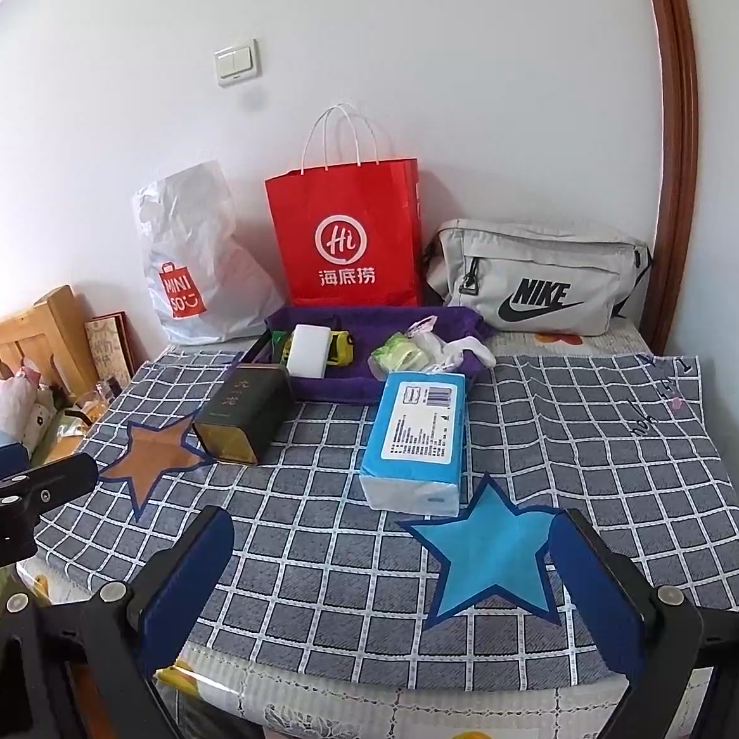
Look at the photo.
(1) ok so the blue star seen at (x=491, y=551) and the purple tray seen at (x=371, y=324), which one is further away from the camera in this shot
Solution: the purple tray
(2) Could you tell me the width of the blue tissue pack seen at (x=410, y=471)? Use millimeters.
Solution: about 90 mm
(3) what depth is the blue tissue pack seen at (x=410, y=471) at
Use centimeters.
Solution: about 34.3 cm
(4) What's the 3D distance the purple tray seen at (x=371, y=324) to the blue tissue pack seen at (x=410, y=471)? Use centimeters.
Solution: about 36.5 cm
